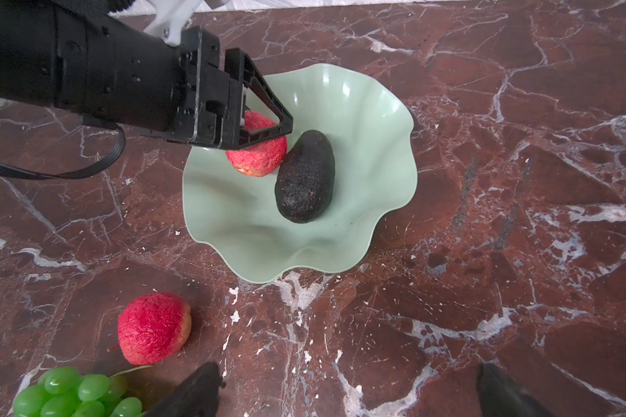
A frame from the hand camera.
1. For a person facing the camera, which one is on their left, the red apple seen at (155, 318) or the dark avocado?
The dark avocado
2. If this photo were mirrored left-to-right, would the dark avocado appear on the left or right of the red apple?
Left
3. If detections are sorted by top-left-origin y in ascending order, which comes first, the red apple or the dark avocado?
The dark avocado
